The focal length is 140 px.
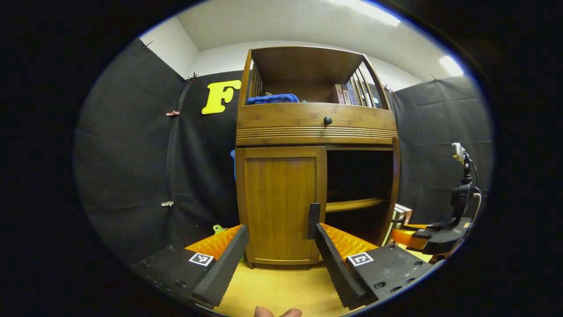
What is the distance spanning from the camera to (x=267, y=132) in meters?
0.423

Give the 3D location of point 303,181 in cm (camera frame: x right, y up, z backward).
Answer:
(6.8, -7.3, -41.9)

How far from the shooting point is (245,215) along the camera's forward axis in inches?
16.69

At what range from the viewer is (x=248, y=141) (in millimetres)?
424

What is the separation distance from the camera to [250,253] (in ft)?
1.420

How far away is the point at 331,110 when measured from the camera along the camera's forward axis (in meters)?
0.413

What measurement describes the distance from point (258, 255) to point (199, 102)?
3.784 feet

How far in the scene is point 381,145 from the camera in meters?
0.395

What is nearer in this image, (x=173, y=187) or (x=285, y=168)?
(x=285, y=168)

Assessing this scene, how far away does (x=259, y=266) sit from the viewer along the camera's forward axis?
45.0 cm

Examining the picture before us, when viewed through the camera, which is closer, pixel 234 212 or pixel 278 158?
pixel 278 158

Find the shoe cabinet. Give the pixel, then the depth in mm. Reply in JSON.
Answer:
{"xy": [281, 127], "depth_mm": 422}

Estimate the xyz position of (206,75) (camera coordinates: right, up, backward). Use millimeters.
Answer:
(-647, 836, -889)

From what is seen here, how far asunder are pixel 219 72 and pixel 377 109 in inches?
48.15

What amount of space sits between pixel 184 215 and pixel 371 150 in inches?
48.59

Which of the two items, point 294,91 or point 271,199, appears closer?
point 271,199

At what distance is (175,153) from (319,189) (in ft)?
3.222

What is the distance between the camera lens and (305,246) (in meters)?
0.418
